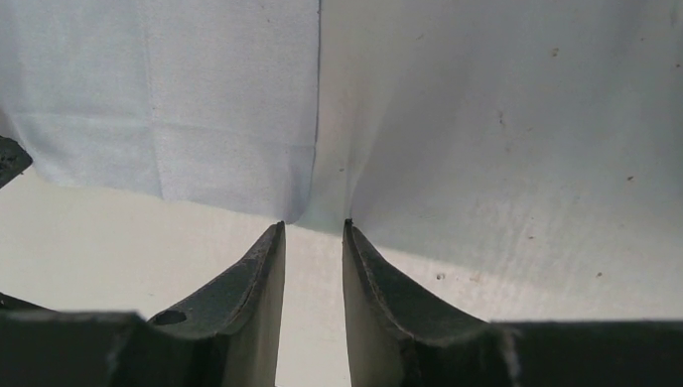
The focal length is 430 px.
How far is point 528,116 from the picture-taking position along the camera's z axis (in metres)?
0.125

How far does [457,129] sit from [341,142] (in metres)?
0.036

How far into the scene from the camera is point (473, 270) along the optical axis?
150mm

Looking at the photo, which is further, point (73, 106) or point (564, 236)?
point (73, 106)

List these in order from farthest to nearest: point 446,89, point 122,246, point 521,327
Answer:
point 122,246 → point 446,89 → point 521,327

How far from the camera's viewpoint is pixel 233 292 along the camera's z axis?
0.087m

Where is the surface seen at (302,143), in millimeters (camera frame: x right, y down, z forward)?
(-14, -17, 145)

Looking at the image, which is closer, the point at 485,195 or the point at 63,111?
the point at 485,195

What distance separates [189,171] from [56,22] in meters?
0.071

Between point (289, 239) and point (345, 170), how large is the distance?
0.038 metres

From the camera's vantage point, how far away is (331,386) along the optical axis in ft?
0.630

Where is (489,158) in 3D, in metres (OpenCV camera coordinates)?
(0.045, -0.011, 0.132)

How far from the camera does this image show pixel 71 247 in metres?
0.196

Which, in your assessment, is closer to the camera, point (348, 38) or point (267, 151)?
point (348, 38)

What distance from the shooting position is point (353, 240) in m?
0.126

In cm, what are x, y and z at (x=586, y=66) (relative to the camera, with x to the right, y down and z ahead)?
(6.5, -3.4, 11.6)

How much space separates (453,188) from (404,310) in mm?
69

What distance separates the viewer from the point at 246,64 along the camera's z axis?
0.137m

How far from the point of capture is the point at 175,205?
170 millimetres

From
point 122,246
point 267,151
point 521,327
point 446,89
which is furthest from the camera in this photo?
point 122,246

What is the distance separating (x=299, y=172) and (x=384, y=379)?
96mm

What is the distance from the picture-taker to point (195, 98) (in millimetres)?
147

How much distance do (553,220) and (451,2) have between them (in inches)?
2.86
